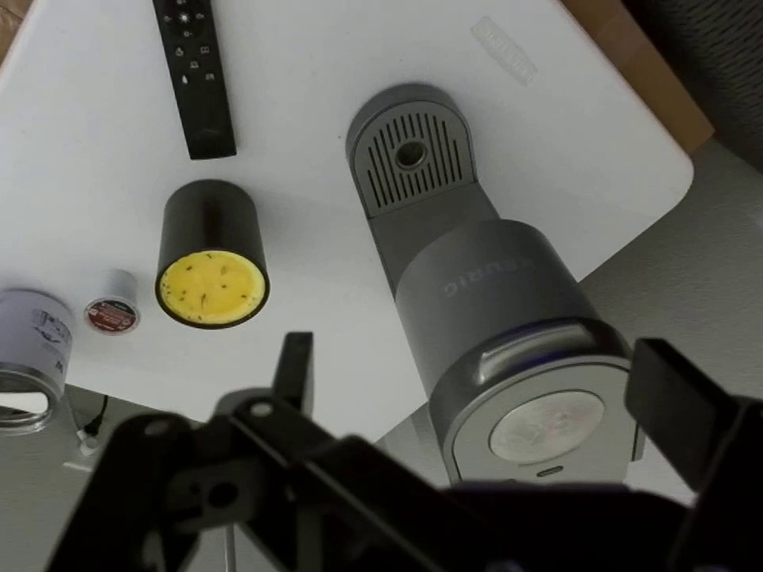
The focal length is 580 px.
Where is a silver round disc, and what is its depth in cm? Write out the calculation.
Position in the image: (543, 430)
Edge pixels: (490, 448), (603, 405)
Size in pixels = √((603 - 490)² + (448 - 405)²) = 121 px
True size ≈ 6.2 cm
Depth = focal length · true size / size in pixels = 580 · 6.2 / 121 = 29.7 cm
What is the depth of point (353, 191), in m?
0.556
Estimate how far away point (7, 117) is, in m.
0.446
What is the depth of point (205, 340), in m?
0.656
